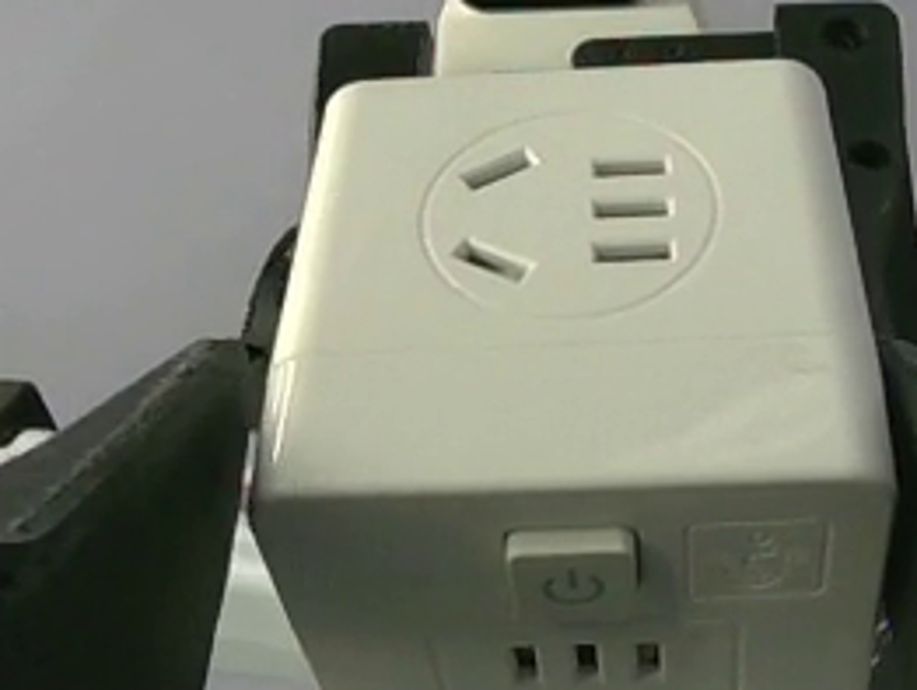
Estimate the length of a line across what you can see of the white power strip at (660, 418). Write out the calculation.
Physical size: about 5.6 cm
Edges: (265, 429), (884, 412)
Apparent size = sqrt((884 - 265)^2 + (429 - 412)^2) = 619 px
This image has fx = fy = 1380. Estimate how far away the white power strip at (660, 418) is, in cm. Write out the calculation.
Distance from the camera = focal length * physical size / apparent size = 1380 * 5.6 / 619 = 12.5 cm
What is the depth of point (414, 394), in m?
0.126
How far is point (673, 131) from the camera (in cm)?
14.7
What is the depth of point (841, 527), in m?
0.121
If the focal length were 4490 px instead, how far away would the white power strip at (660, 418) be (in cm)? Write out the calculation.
Distance from the camera = focal length * physical size / apparent size = 4490 * 5.6 / 619 = 40.6 cm
